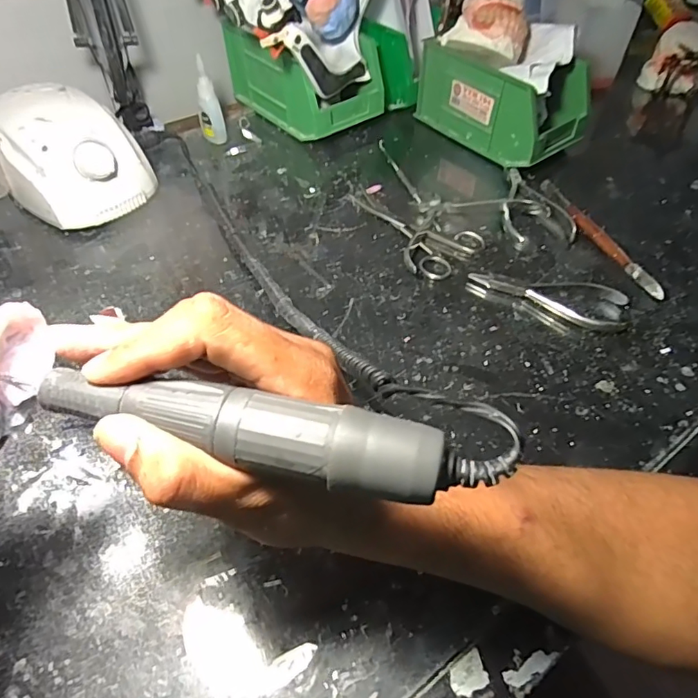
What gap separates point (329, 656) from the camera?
26.1cm

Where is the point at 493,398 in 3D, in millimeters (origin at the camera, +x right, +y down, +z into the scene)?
(103, 36, 364)

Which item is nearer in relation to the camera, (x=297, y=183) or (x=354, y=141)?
(x=297, y=183)

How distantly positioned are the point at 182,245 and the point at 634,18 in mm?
616

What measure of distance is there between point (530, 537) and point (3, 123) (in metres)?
0.52

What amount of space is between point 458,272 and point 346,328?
0.386 feet

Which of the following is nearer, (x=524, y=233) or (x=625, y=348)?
(x=625, y=348)

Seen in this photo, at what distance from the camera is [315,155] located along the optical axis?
0.57 m

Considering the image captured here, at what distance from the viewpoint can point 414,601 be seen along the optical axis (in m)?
0.28

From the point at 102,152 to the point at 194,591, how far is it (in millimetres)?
373

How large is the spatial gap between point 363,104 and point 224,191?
0.642 ft

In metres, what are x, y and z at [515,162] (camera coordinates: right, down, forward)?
(0.178, -0.199, 0.547)

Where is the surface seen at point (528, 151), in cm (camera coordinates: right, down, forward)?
(18.5, -20.3, 52.6)

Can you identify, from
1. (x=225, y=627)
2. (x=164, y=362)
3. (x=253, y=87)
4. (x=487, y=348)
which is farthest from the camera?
(x=253, y=87)

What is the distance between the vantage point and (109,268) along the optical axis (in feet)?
1.47

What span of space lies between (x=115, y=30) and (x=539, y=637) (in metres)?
0.59

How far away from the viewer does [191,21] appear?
0.58m

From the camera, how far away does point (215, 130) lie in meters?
0.57

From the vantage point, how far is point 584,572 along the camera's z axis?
0.747 ft

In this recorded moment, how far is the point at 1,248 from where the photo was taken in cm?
46.1

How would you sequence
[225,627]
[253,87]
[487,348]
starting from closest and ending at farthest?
[225,627] < [487,348] < [253,87]

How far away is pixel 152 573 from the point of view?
0.932 feet

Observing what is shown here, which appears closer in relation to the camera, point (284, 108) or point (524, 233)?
point (524, 233)
